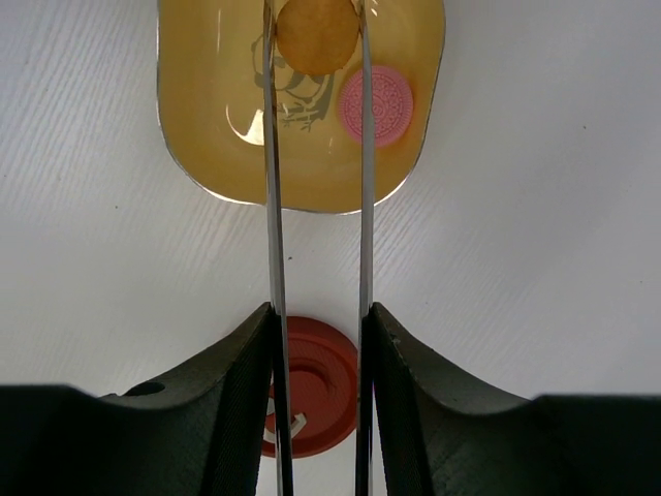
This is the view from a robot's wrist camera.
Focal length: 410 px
The camera is separated from the yellow dish located at (207,134) by 236 mm.
The camera is separated from the surface at (43,317) by 282 mm.
The camera is separated from the surface at (526,142) by 261 mm.
The camera is separated from the surface at (170,52) by 205 mm.
The camera is separated from the surface at (429,353) by 96 mm.
The camera is separated from the surface at (85,67) by 232 mm.
As far as I can tell, the surface at (158,134) is 247 mm from the camera.
From the viewpoint of this photo, the surface at (417,200) is 270 mm away.
